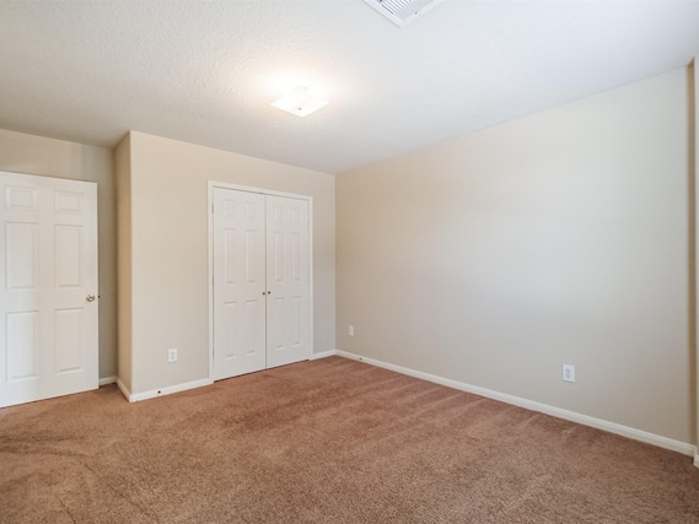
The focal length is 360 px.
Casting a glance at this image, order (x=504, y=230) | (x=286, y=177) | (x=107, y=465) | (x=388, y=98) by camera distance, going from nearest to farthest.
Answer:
1. (x=107, y=465)
2. (x=388, y=98)
3. (x=504, y=230)
4. (x=286, y=177)

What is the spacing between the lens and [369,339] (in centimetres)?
442

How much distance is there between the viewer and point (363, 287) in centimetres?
450

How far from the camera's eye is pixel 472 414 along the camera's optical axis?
2.93 m

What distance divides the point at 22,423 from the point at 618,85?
4963 millimetres

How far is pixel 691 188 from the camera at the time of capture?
2311 millimetres

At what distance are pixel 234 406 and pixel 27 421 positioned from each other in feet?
5.01

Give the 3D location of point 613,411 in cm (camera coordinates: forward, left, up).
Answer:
(260, -185, -105)

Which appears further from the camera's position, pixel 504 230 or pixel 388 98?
pixel 504 230

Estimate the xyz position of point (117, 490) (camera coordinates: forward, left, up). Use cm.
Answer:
(193, 125, -123)

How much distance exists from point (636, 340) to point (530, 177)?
1405 mm

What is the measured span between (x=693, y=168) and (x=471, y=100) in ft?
4.71

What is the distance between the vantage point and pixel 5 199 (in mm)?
3079

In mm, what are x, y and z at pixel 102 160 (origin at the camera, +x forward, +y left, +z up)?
(3646, 2508, 1036)

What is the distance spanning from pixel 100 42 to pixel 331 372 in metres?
3.41

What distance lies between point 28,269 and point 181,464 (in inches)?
93.9

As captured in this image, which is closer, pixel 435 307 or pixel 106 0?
pixel 106 0

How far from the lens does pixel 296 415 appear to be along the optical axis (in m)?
2.90

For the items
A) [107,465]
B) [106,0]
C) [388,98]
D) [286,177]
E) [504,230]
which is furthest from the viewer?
[286,177]

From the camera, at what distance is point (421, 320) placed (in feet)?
12.6

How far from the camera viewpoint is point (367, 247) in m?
4.43

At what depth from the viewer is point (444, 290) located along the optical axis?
3.62 m

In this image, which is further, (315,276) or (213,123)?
(315,276)
